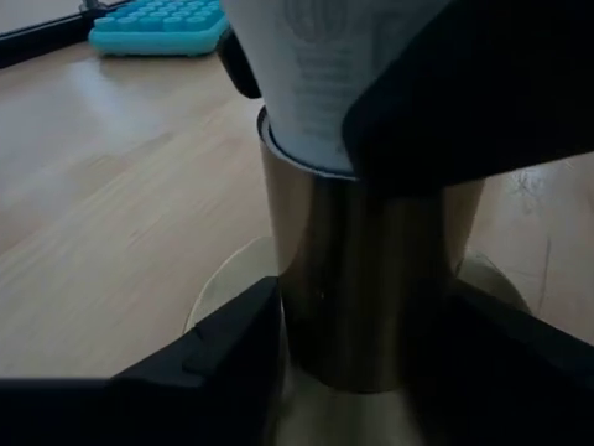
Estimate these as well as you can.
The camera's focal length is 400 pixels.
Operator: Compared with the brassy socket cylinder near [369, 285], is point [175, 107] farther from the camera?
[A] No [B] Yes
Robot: B
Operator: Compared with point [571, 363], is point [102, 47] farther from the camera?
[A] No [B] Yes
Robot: B
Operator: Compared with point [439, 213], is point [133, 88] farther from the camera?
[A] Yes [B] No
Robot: A
